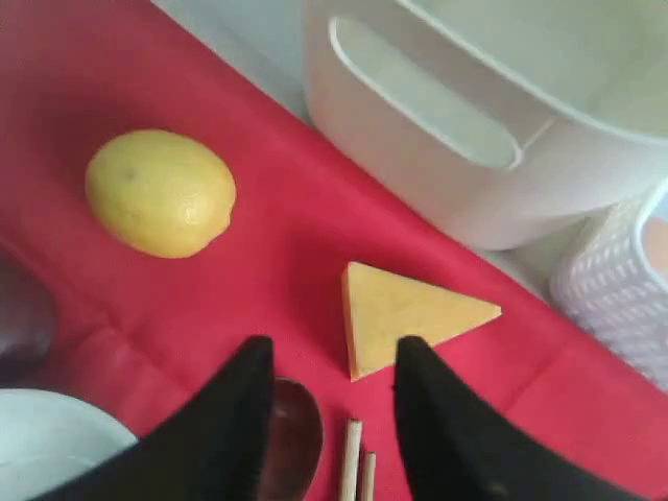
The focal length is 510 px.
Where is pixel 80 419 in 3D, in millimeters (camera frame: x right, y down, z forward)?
(-89, 67, 184)

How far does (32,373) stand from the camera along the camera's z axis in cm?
22.9

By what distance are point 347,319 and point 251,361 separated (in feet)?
0.436

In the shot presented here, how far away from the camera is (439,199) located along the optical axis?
0.232m

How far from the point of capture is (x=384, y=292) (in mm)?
223

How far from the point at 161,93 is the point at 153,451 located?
239 mm

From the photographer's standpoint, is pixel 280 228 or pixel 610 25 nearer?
pixel 280 228

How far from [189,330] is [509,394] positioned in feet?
0.494

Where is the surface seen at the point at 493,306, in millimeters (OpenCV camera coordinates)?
(69, 33, 222)

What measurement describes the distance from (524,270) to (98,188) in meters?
0.204

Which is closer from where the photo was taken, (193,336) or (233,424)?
(233,424)

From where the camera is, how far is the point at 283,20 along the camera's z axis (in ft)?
1.013

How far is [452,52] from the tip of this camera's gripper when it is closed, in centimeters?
9.6

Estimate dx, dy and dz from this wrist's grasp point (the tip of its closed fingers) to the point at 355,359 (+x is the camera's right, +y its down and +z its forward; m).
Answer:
(0.008, 0.021, 0.097)

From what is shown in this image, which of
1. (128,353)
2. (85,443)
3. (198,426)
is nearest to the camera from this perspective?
(198,426)

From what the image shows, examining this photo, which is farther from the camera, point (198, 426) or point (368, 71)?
point (368, 71)

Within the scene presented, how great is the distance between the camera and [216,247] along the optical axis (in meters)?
0.251

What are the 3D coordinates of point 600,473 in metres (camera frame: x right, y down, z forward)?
(0.119, 0.108, 0.231)

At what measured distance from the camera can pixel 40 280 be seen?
241 millimetres

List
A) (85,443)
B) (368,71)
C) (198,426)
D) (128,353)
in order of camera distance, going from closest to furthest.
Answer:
(198,426) → (85,443) → (128,353) → (368,71)

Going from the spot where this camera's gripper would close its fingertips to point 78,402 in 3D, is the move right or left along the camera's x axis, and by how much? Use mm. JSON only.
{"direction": "left", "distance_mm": 90}

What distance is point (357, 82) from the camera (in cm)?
20.0

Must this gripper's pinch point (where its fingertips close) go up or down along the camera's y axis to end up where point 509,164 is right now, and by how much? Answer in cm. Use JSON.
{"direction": "up", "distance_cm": 5.6}

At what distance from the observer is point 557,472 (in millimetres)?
67

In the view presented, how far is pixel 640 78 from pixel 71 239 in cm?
32.4

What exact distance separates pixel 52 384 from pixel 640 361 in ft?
0.859

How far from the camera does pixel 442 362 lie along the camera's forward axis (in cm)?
10.2
